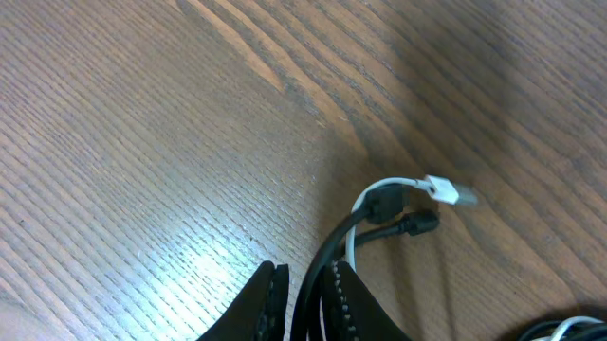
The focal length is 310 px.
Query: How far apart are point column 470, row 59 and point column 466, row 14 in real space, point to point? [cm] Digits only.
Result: 2.7
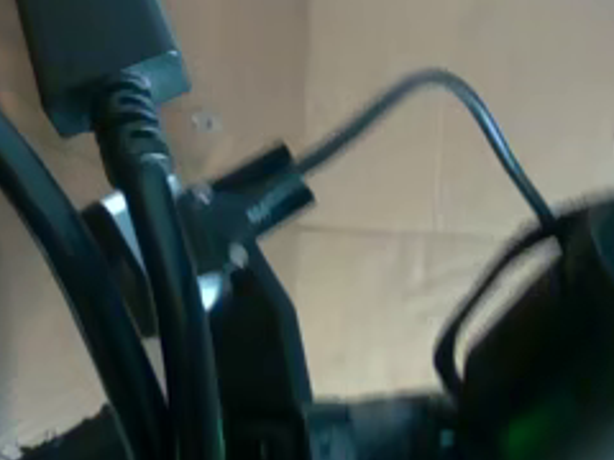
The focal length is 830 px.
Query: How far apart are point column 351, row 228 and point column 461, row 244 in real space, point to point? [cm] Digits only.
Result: 13.2
